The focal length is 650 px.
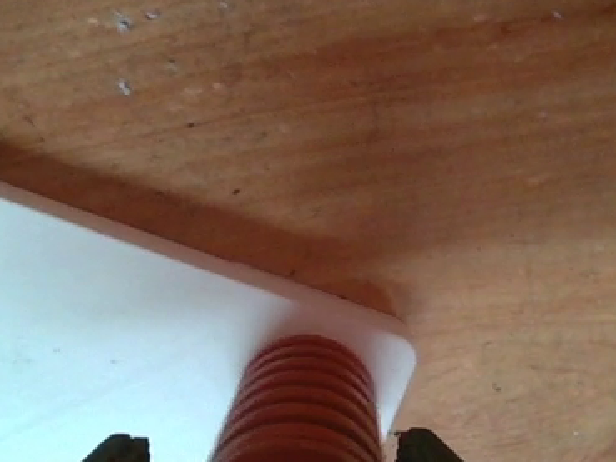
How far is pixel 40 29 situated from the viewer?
0.146m

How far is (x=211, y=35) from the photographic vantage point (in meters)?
0.146

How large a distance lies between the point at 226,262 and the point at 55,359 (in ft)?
0.144

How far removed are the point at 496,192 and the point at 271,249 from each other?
53 millimetres

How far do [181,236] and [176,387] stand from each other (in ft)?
0.115

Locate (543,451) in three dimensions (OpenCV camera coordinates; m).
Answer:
(0.057, 0.053, 0.159)

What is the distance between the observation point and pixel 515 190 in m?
0.150

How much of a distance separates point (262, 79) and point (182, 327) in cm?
5.8

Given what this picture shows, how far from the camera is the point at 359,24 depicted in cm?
14.5

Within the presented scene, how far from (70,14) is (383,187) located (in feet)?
0.268

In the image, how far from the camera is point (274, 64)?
0.481 feet

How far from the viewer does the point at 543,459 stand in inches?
6.26

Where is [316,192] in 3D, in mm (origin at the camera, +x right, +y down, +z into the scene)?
(2, -9, 151)

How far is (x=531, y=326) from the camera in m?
0.154

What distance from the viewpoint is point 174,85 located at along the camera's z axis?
0.484ft

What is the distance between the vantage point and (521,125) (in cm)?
14.8

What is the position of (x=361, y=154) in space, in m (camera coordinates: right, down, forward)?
(0.012, -0.017, 0.149)

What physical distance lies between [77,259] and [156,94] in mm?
42
